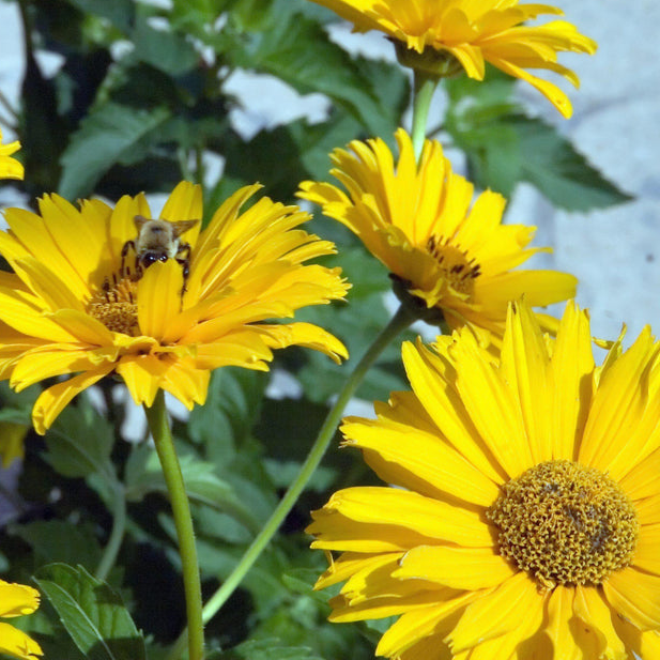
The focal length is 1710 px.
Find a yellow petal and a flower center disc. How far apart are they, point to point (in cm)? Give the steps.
Yellow petal: pixel (456, 567), depth ≈ 23.3 cm
Flower center disc: pixel (565, 524), depth ≈ 24.6 cm
Difference across the image ≈ 1.7 cm
Depth difference = 24.6 − 23.3 = 1.3 cm
Straight-line distance = √(difference across the image² + depth difference²) = √(1.7² + 1.3²) = 2.1 cm
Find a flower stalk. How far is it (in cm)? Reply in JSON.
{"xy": [421, 107], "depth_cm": 29.8}
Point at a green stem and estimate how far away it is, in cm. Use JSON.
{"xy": [306, 467], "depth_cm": 26.4}
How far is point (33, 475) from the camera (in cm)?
36.1
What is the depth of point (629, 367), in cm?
24.4
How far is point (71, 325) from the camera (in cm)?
23.3
